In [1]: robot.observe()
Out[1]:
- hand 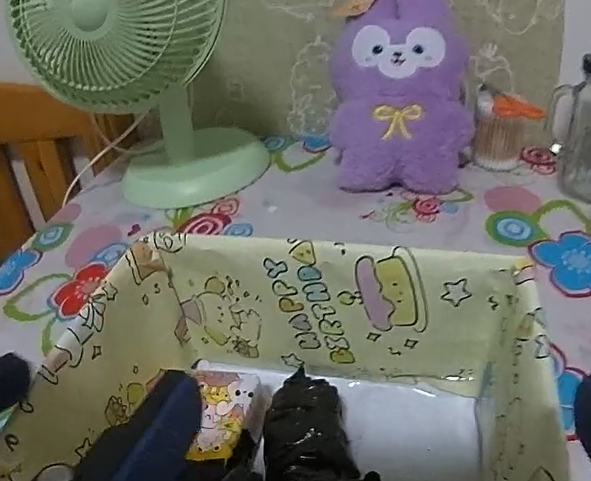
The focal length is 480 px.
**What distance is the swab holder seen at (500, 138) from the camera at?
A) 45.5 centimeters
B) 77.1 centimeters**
A)

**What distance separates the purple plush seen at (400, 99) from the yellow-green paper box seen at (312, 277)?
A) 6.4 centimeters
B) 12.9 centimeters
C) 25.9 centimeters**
C)

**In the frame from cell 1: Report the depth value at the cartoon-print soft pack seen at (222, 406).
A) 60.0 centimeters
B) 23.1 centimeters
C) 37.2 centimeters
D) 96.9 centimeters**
B)

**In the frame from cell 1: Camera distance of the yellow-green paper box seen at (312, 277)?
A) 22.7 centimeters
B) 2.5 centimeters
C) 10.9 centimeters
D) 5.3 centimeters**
A)

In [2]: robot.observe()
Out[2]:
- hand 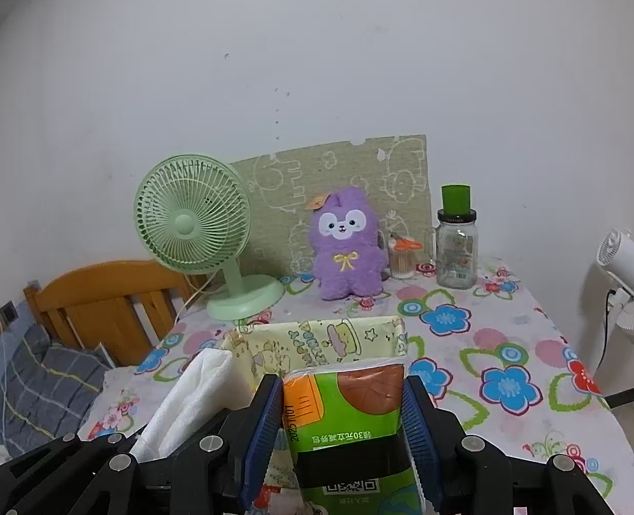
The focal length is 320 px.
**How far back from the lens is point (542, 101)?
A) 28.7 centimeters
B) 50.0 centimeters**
B)

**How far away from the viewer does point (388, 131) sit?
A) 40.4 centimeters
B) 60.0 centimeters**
B)

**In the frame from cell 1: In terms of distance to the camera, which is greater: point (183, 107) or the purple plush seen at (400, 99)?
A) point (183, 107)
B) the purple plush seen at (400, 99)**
A)

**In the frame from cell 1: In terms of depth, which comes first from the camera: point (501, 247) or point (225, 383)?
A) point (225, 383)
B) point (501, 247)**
A)

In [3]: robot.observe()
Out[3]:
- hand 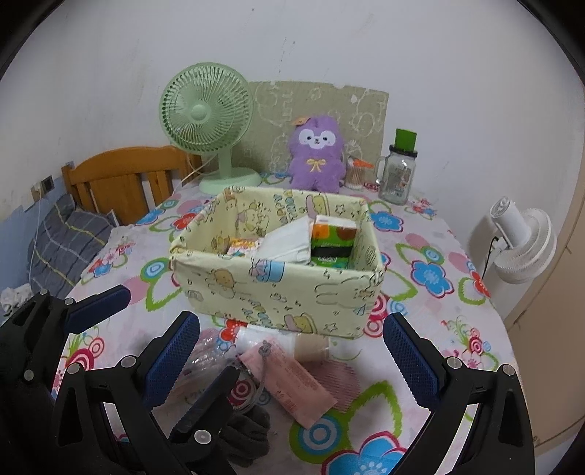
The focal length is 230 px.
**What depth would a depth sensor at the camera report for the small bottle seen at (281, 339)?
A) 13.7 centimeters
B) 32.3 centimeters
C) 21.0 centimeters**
C)

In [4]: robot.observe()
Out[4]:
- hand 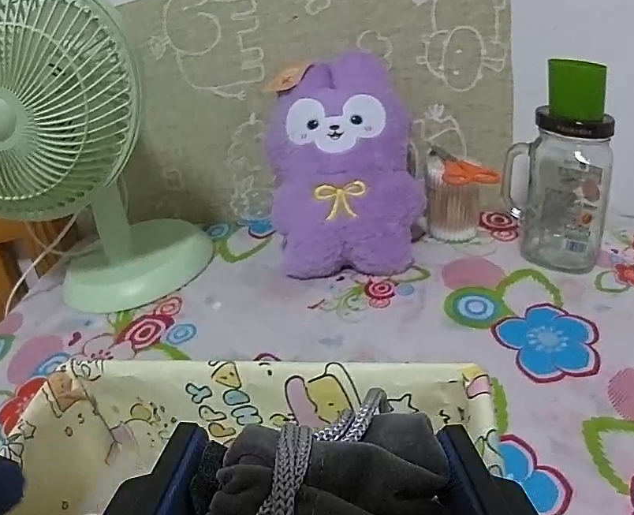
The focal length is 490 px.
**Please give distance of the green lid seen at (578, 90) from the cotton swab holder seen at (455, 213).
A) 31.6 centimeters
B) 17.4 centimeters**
B)

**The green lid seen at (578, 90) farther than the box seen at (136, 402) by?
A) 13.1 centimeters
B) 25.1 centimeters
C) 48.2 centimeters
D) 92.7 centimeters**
A)

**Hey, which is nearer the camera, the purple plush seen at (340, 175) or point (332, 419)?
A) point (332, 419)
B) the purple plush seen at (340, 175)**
A)

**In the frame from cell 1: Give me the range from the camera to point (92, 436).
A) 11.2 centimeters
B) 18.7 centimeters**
B)

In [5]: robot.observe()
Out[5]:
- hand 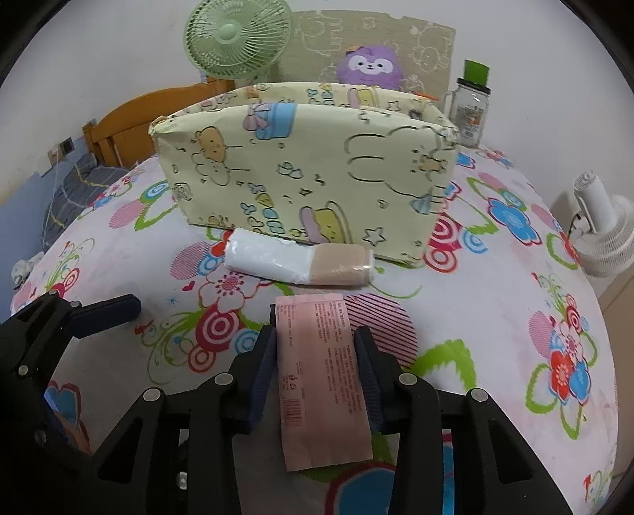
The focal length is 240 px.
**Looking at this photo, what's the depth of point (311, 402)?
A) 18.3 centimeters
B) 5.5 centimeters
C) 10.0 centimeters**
C)

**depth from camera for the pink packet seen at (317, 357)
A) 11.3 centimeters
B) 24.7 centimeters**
A)

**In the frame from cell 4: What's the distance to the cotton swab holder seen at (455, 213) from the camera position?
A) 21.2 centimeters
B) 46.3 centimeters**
B)

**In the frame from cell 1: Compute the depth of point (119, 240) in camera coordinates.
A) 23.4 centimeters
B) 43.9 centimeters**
B)

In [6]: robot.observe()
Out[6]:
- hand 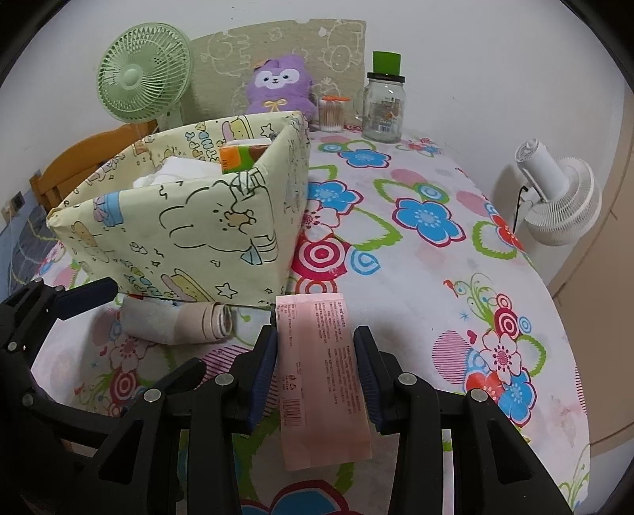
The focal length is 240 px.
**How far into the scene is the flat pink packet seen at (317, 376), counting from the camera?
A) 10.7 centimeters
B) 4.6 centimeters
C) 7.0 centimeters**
A)

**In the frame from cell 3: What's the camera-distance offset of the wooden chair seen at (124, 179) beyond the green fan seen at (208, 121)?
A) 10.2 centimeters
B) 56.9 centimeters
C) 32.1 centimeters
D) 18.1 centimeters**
C)

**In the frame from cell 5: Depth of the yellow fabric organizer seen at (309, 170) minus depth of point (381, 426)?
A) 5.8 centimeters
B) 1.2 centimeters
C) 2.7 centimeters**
A)

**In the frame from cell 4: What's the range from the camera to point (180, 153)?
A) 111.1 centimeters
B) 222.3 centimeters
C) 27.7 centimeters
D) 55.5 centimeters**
D)

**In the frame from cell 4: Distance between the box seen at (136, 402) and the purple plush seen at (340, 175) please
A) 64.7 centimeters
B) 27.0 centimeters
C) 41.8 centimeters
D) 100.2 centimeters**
B)

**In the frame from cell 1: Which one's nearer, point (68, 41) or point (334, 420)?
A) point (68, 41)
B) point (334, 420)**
B)

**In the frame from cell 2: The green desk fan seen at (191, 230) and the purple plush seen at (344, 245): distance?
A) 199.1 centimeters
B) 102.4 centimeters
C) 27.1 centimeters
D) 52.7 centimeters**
C)

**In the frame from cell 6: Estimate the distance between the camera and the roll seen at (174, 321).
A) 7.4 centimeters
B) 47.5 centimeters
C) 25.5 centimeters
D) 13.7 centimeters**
D)

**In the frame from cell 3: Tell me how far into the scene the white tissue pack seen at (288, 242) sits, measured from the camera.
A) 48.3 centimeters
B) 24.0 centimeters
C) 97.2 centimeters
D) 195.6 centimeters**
B)

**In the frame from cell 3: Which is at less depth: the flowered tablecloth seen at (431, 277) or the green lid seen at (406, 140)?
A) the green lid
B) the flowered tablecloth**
B)

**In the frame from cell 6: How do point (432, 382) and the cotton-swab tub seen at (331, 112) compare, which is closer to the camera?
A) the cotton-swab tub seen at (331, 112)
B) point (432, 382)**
B)

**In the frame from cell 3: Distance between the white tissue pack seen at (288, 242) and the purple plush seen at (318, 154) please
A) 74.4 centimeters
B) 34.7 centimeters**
B)

